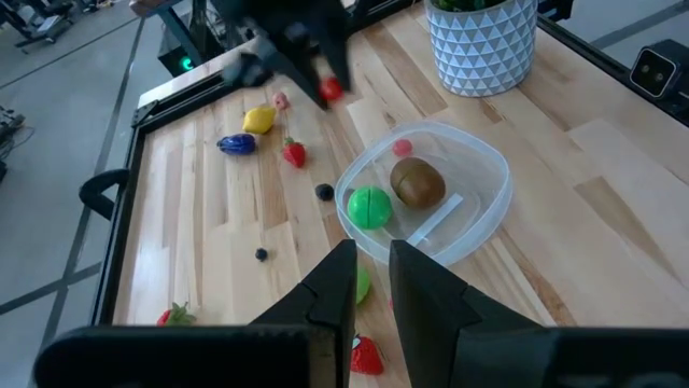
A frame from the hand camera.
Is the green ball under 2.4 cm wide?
nope
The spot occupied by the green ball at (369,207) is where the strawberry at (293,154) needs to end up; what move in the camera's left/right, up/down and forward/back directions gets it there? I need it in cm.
right 10.2, then down 7.2, then back 12.9
